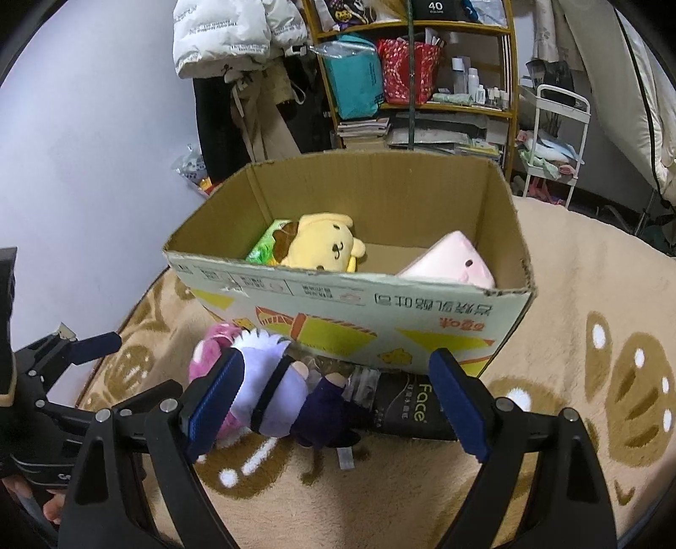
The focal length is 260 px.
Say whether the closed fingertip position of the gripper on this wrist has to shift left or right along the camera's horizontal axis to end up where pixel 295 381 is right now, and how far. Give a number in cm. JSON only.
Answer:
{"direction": "left", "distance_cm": 2.6}

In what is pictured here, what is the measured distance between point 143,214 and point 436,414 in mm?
1164

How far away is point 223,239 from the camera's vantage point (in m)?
0.24

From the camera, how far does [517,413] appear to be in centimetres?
6.0

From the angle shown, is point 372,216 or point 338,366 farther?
point 372,216

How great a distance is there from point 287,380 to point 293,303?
4.7 cm

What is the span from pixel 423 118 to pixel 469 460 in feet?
3.31

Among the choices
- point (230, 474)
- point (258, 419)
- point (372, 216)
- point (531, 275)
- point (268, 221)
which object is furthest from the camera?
point (268, 221)

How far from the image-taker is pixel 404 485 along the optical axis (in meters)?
0.14

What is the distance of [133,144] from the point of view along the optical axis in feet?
2.26

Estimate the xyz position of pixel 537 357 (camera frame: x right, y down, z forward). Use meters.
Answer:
(0.176, 0.067, 0.171)

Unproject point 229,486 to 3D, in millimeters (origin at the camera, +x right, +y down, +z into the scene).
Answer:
(-90, 172, 153)

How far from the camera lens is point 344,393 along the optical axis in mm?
183

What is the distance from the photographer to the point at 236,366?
10.3 cm

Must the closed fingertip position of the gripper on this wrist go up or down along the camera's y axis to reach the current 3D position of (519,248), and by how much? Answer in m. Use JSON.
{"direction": "up", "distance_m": 0.053}

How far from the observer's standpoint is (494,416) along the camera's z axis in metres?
0.06

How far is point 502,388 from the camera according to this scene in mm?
165

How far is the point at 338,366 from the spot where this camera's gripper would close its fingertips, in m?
0.08

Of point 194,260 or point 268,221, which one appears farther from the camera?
point 268,221

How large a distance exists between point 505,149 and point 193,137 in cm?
129.7

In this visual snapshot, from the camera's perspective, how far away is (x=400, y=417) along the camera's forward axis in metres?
0.15

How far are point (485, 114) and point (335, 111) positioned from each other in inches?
22.19

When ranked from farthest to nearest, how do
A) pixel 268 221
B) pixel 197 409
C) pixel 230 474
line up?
pixel 268 221, pixel 230 474, pixel 197 409

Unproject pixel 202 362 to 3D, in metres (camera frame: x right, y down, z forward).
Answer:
(-0.094, 0.058, 0.159)

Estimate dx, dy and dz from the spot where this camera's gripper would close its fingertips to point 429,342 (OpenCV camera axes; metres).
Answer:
(0.052, -0.001, 0.011)

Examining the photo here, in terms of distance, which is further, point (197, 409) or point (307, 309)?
point (307, 309)

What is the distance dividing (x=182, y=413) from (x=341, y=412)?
108 mm
